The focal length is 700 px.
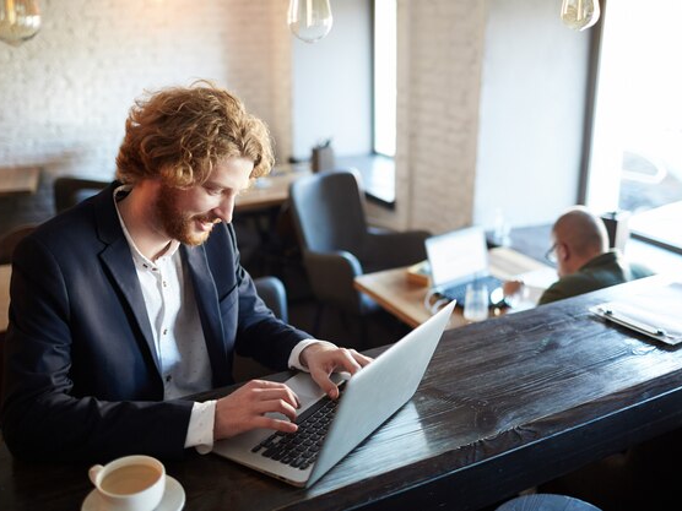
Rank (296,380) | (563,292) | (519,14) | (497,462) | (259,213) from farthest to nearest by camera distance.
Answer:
(259,213) → (519,14) → (563,292) → (296,380) → (497,462)

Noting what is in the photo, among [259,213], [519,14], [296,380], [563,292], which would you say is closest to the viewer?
[296,380]

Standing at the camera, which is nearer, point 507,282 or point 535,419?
point 535,419

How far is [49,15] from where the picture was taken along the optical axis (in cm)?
498

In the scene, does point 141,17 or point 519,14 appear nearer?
point 519,14

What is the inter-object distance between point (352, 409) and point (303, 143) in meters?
4.71

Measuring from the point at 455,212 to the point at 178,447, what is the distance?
9.52 ft

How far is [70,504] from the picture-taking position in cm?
103

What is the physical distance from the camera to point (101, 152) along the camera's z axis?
17.8 ft

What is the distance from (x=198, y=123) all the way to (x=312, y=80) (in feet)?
13.5

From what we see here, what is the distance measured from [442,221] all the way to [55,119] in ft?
10.1

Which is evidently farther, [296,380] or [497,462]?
[296,380]

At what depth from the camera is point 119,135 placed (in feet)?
17.8

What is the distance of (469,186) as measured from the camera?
3668 millimetres

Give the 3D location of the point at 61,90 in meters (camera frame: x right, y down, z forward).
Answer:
(-2.05, -1.22, 5.15)

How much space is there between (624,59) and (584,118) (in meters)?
0.37

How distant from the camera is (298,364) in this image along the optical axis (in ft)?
5.02

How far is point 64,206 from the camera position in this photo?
453cm

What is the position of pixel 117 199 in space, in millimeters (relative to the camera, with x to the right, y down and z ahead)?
(-524, -132, 1635)

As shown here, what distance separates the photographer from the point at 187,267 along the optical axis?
1714mm

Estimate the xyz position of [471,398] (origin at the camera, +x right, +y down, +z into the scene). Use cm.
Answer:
(24, 27, 129)

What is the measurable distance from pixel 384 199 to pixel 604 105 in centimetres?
150

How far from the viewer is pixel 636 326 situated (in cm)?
152
